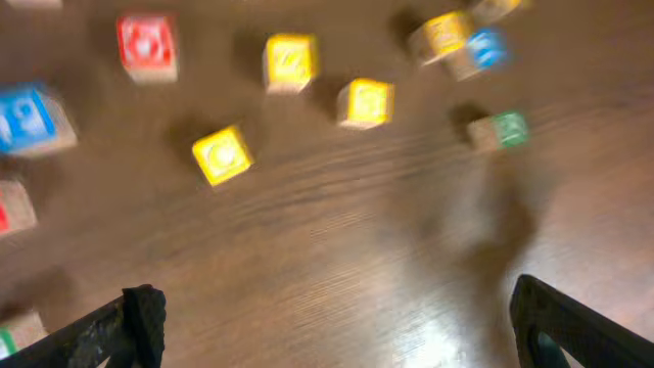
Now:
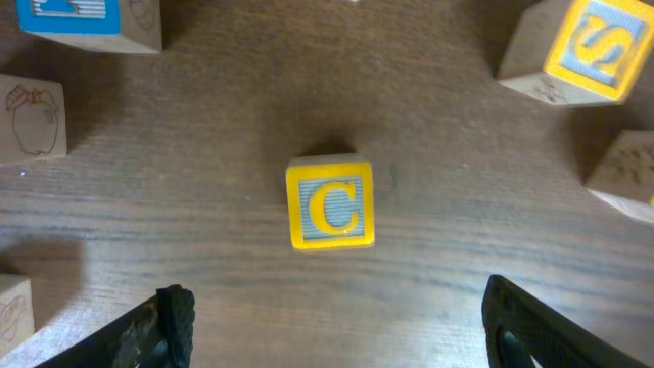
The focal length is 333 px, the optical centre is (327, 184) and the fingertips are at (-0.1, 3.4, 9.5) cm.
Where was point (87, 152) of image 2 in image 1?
[47, 210]
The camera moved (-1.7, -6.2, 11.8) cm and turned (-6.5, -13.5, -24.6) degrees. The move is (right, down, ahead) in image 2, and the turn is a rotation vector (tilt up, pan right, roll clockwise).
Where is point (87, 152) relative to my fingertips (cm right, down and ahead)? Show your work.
Match in image 1: (47, 210)
Lens distortion: small
Without the rotation = (47, 210) rotated by (6.5, 13.5, 24.6) degrees = (175, 84)
Shift in x = 175 - 87 = 88 px
Pixels from centre = 175 - 327 = -152 px
Depth = (focal length · move right - pixels from centre · move ahead) / shift = (333 · (-1.7) - (-152) · 11.8) / 88 = (-566.1 - (-1793.6)) / 88 = 1227.5 / 88 = 13.9 cm
Right of the camera ≈ -10.2 cm
Down from the camera ≈ -1.4 cm
From the fingertips = (right, down, depth) - fingertips = (-10.2, -1.4, 13.9) - (-0.1, 3.4, 9.5) = (-10.1, -4.8, 4.4) cm
Would the fingertips close on that exact spot? no
